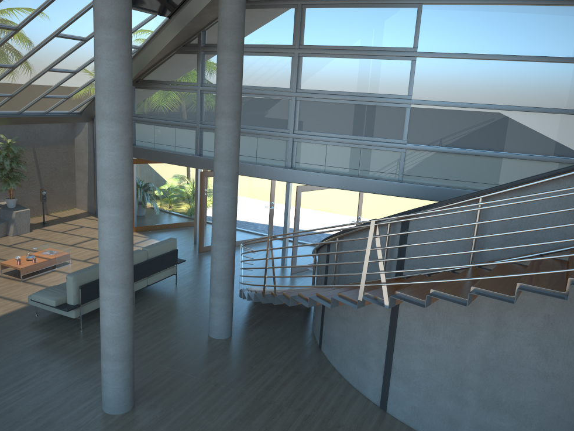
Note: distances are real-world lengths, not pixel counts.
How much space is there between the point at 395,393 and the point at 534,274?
311cm

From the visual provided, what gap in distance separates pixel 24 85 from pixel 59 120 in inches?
108

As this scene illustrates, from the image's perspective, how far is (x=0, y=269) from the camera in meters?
10.6

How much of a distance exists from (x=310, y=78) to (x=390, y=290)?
271 inches

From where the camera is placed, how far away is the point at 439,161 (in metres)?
10.4

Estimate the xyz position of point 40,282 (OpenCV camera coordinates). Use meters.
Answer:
(-4.80, 1.30, 10.06)

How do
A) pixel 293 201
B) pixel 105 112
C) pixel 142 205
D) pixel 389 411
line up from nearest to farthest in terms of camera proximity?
pixel 105 112 < pixel 389 411 < pixel 142 205 < pixel 293 201

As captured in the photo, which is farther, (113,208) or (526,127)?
(526,127)

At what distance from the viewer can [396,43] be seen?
1020cm

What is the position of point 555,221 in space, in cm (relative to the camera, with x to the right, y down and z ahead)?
(257, 5, 499)

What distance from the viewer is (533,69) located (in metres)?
9.53

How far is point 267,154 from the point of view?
11785mm

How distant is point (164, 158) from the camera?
12951mm

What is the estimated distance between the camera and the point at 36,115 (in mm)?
12831

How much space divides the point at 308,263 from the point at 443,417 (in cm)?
606

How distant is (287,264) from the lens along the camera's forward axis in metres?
12.1

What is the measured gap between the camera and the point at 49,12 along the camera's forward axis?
28.6 feet

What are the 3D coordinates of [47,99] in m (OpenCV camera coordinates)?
(-5.69, -2.76, 12.31)

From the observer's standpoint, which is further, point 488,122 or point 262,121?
point 262,121

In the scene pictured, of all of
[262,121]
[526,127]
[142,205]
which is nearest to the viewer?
[526,127]

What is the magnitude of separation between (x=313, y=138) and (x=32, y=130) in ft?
26.9

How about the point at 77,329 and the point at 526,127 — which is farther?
the point at 526,127

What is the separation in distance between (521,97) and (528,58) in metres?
0.69
